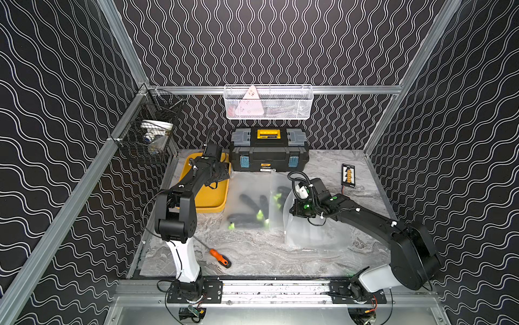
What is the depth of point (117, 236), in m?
0.766
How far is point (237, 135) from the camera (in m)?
1.055
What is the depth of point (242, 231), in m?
0.913
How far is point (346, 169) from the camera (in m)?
1.119
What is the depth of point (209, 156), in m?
0.782
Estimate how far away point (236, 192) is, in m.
1.032
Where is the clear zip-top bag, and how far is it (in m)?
(246, 207), 0.975 m
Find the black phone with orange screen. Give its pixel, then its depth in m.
(347, 171), 1.109 m
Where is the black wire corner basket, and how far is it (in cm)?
(147, 129), 90.3 cm
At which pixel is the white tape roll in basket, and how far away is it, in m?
(152, 127), 0.808 m
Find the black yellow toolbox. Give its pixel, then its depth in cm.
(262, 150), 99.9 cm
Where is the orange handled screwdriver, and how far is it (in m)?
(222, 259), 0.808 m
